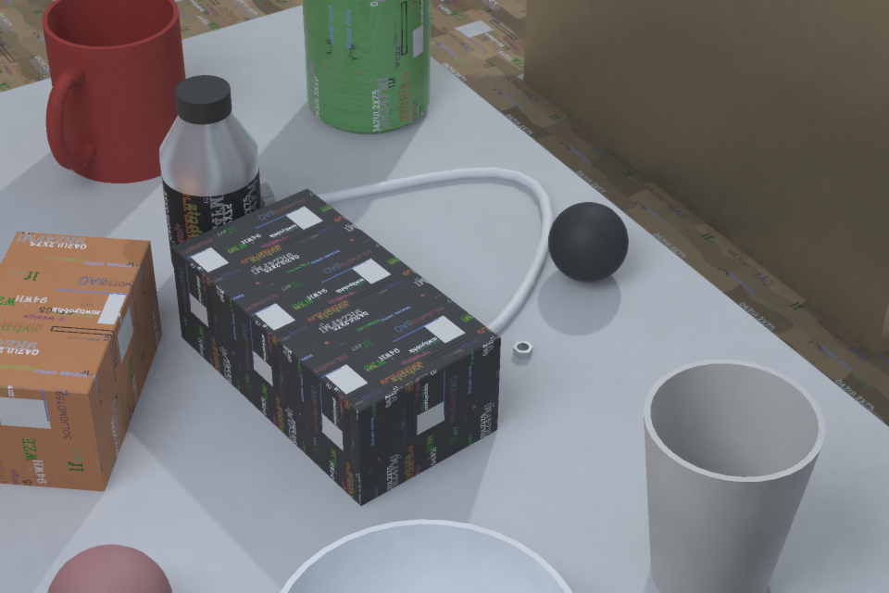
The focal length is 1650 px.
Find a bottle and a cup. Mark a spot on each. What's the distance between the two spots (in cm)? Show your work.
Bottle: at (206, 162), depth ≈ 89.9 cm
Cup: at (730, 438), depth ≈ 78.4 cm
Difference across the image ≈ 30.0 cm
Depth difference = 89.9 - 78.4 = 11.5 cm
Total distance = sqrt(difference across the image^2 + depth difference^2) = sqrt(30.0^2 + 11.5^2) = 32.1 cm
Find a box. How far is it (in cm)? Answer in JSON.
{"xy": [338, 343], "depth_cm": 82.8}
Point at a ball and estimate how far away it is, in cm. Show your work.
Pixel: (588, 242)
Edges: (548, 242), (628, 242)
Size in the image = 628 - 548 = 80 px
Physical size ≈ 4.6 cm
Distance = focal length * physical size / size in the image = 1650 * 4.6 / 80 = 94.9 cm
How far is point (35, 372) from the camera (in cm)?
80.4
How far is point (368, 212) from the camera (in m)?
1.028
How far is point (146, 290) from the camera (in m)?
0.891
